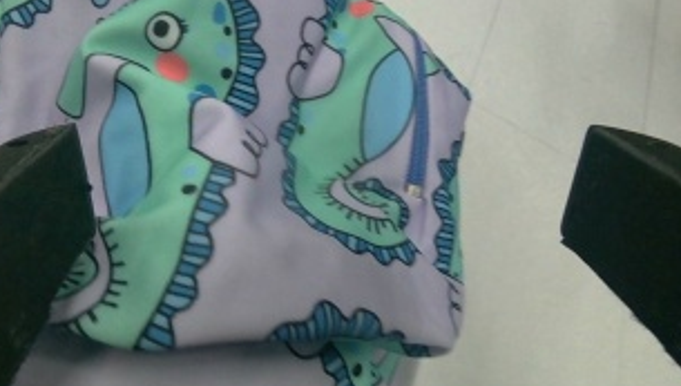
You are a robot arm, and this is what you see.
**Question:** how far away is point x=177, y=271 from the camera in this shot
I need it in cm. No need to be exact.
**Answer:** About 9 centimetres.

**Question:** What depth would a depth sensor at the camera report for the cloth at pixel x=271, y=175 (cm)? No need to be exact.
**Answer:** About 11 centimetres.

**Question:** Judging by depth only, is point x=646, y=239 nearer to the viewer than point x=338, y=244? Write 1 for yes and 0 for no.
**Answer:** 1

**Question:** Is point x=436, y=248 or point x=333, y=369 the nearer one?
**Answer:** Point x=333, y=369.

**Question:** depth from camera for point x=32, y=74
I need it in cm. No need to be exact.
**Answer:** About 12 centimetres.

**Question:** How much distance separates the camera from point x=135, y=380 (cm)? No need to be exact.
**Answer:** About 9 centimetres.

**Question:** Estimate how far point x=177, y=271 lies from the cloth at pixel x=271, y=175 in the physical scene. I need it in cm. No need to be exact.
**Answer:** About 3 centimetres.

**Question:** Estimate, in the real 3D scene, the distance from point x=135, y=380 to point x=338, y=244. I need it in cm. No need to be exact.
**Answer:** About 5 centimetres.

